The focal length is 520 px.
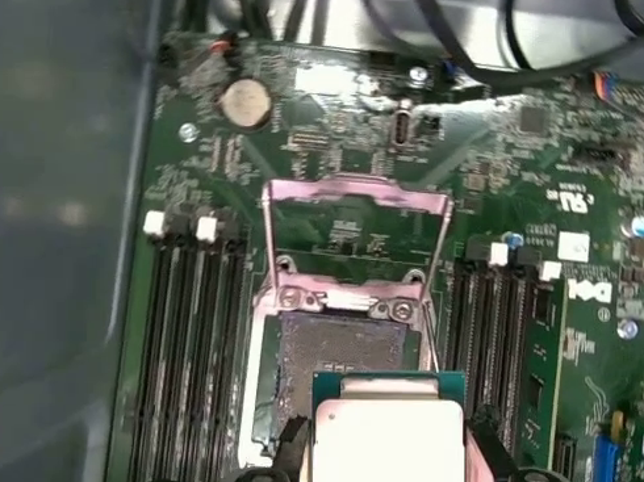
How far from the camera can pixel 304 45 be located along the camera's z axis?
22.3 cm

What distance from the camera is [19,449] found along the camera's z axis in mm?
164

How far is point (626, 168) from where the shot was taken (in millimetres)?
215

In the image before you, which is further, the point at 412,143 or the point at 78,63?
the point at 412,143

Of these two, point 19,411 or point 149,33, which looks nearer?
point 19,411

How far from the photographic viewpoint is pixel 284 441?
0.14 m

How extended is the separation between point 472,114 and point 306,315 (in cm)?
11.1

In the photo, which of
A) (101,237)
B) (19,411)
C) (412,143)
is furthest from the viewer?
(412,143)

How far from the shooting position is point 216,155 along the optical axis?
223mm

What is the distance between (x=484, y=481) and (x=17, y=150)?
0.14 m

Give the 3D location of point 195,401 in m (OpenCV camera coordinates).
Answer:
(-0.052, 0.066, 0.221)

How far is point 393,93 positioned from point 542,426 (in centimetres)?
14.6

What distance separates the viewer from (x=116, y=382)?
22.4cm

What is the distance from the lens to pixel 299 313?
0.22 meters

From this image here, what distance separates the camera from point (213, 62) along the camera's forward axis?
22.4 cm

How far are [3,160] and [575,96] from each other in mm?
212

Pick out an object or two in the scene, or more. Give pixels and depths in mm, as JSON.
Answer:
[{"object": "open motherboard socket", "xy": [335, 353], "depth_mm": 218}, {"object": "cpu", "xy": [387, 459], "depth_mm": 146}]

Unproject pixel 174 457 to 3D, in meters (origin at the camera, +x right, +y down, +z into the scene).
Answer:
(-0.061, 0.089, 0.222)
